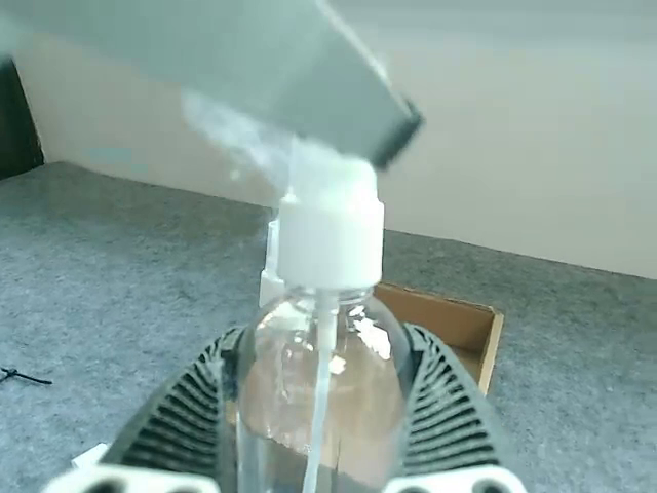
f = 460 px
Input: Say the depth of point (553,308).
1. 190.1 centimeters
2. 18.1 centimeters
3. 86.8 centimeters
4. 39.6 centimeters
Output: 4
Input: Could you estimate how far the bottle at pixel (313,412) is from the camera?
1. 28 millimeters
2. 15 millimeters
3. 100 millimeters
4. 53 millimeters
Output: 3
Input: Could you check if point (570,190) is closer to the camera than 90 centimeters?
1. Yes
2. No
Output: 1
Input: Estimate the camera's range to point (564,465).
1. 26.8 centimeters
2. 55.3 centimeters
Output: 1
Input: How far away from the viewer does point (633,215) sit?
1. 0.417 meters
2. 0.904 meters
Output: 1
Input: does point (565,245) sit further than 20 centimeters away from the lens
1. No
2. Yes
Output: 2
